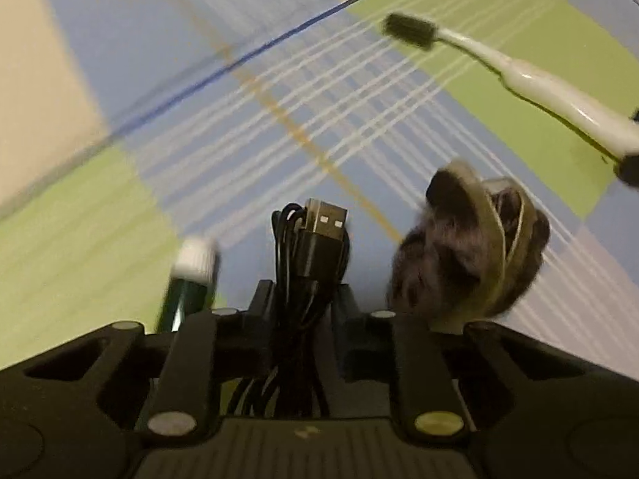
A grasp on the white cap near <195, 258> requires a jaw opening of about 0.015 meters.
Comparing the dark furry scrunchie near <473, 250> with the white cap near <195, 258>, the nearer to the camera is the dark furry scrunchie.
